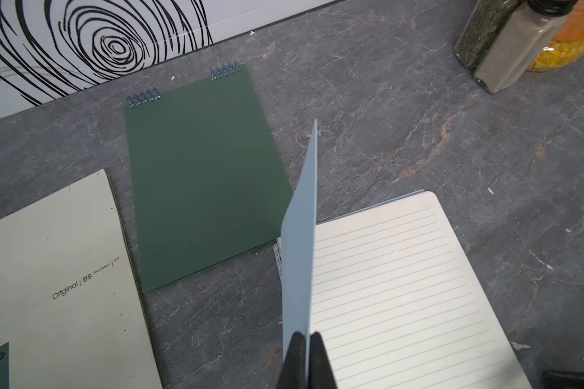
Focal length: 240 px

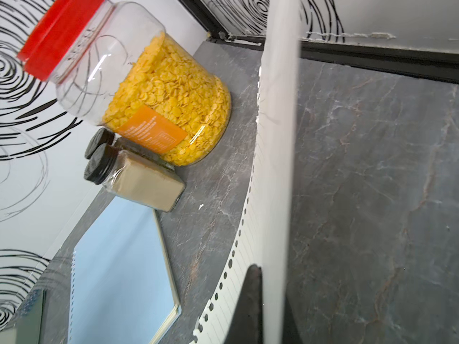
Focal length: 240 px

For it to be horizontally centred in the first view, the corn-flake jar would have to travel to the left.
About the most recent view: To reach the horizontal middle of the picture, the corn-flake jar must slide right.
